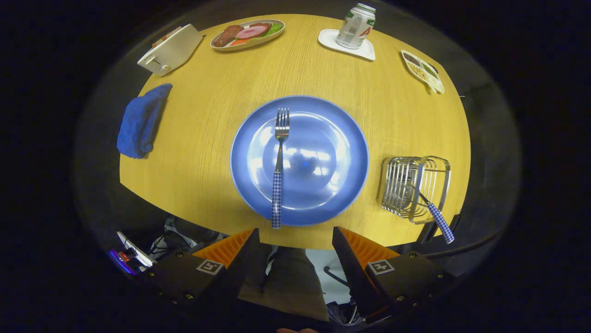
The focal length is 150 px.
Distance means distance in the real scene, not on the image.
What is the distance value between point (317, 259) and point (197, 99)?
4.510 feet

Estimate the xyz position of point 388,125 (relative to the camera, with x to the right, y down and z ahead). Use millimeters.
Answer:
(173, -105, 245)

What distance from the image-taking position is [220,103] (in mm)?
236

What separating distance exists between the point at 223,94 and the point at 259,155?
0.557 feet

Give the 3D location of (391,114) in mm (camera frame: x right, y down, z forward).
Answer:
(186, -136, 244)

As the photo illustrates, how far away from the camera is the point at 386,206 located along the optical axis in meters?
0.223

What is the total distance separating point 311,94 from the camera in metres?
0.239

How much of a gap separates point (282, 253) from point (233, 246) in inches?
21.14

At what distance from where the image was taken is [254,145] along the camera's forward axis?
0.231m

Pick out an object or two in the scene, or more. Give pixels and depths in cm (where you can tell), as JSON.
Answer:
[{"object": "can", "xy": [356, 27]}, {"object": "spoon", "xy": [437, 217]}, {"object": "fork", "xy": [278, 167], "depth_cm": 22.9}, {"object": "blue cloth", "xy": [138, 120]}, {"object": "white toaster", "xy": [170, 49]}, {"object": "divided snack dish", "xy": [422, 70]}]

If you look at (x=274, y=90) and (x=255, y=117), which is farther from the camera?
(x=274, y=90)

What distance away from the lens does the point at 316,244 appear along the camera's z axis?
24.7 cm

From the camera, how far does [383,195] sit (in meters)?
0.229

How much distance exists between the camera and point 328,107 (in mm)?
220

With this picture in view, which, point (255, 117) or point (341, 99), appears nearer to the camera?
point (255, 117)

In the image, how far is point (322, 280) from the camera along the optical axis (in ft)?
3.478

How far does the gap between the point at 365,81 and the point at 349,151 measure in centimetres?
18.9
